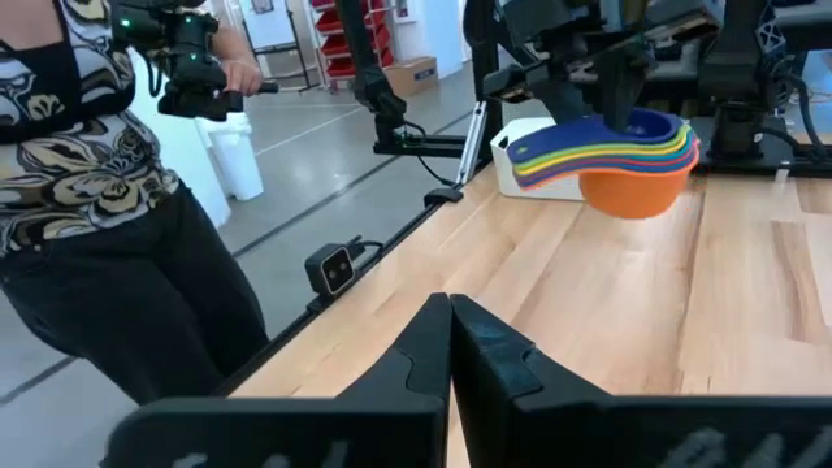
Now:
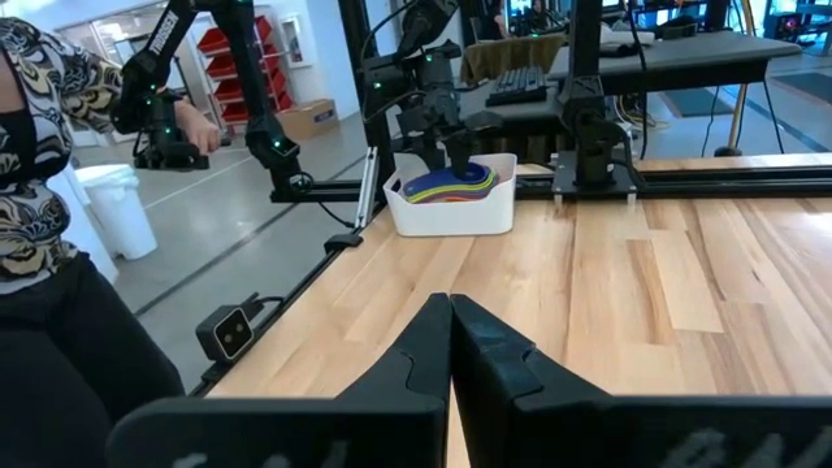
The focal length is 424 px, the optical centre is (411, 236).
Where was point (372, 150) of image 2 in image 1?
[480, 105]
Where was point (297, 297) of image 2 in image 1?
[394, 245]
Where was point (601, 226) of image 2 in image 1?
[737, 204]
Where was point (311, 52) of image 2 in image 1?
[416, 8]
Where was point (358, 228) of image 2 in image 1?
[458, 184]
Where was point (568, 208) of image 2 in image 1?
[696, 181]
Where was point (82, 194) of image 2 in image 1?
[206, 138]
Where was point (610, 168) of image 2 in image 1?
[758, 138]
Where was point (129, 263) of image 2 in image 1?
[240, 203]
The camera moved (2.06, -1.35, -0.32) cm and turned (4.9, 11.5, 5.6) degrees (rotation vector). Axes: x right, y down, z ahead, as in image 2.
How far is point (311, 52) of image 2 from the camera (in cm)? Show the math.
In image 1: (416, 8)
Lens distortion: small
Without the rotation = (416, 8) rotated by (-4.9, -11.5, -5.6) degrees = (311, 53)
Parallax in y = 53 - 52 = 1 px, too small to triangulate
Estimated depth ≈ 516.0 cm
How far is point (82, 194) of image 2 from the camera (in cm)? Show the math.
In image 1: (206, 138)
Lens distortion: small
Without the rotation = (206, 138) rotated by (-4.9, -11.5, -5.6) degrees = (84, 192)
Parallax in x = 84 - 82 = 2 px, too small to triangulate
Estimated depth ≈ 250.5 cm
